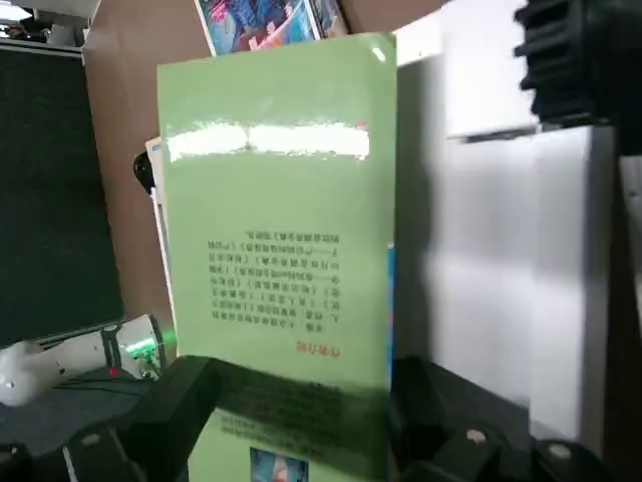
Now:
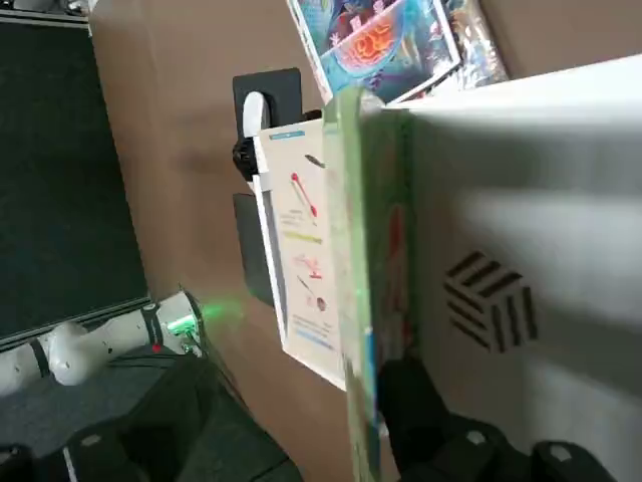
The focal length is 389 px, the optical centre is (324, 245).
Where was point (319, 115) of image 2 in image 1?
hidden
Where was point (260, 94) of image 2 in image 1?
hidden
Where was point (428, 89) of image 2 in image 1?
hidden
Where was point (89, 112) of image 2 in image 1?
[78, 136]
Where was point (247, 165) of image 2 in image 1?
[144, 177]
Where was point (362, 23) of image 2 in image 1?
[258, 44]
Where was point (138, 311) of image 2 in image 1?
[98, 332]
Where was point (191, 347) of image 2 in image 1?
[148, 372]
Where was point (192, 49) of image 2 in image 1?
[152, 75]
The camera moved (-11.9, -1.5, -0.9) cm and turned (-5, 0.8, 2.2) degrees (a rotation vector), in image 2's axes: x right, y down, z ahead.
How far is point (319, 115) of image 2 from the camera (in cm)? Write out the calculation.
Same point in image 1: hidden, so can't triangulate
Depth by eye ≈ 47.7 cm
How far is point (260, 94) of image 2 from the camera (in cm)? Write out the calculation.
Same point in image 1: hidden, so can't triangulate
Depth by eye ≈ 58.5 cm
